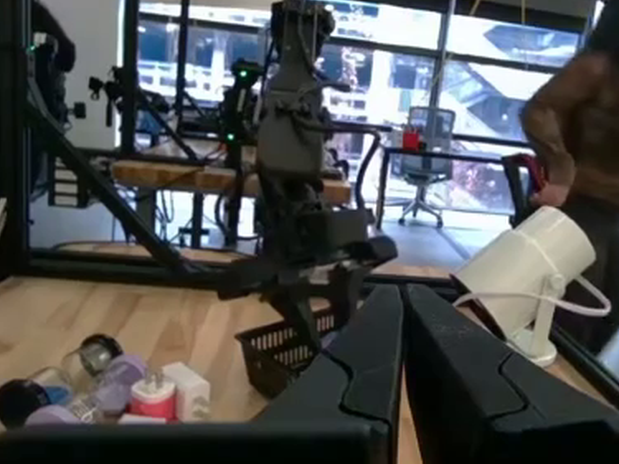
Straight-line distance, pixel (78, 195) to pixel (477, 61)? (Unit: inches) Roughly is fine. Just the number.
138
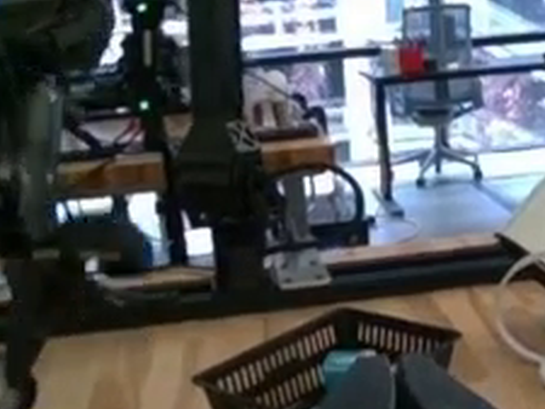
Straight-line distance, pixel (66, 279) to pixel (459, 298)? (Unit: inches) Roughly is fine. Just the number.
16
